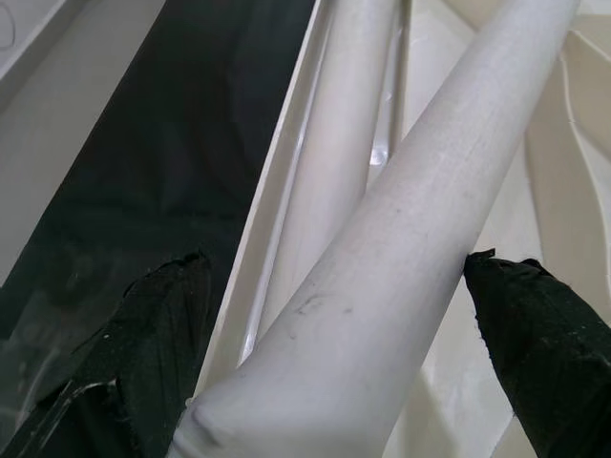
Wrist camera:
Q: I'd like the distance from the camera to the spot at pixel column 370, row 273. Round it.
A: Close to 0.09 m.
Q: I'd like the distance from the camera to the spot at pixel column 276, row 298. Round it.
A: Close to 0.14 m.
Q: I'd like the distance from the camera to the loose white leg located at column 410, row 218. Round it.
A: Close to 0.10 m.
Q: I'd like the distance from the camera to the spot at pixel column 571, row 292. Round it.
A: Close to 0.08 m.
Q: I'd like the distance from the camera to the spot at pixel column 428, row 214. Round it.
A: Close to 0.10 m.
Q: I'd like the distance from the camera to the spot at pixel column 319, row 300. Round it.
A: Close to 0.09 m.
